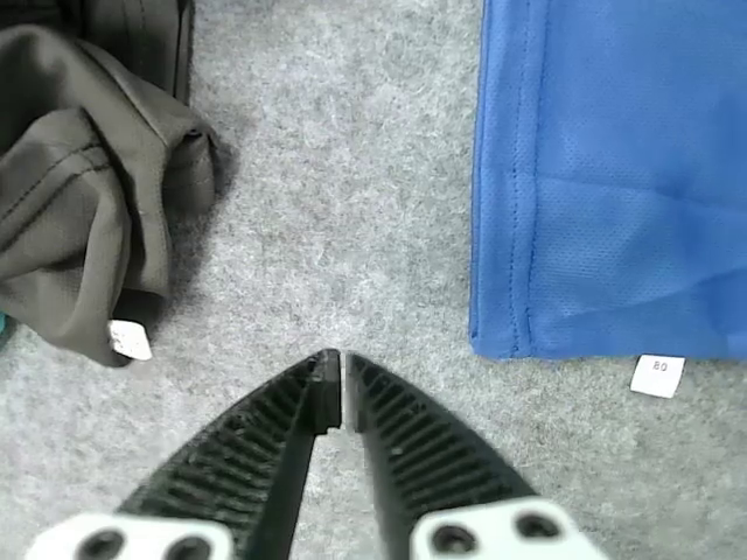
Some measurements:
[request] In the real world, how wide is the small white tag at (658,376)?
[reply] around 1.6 centimetres
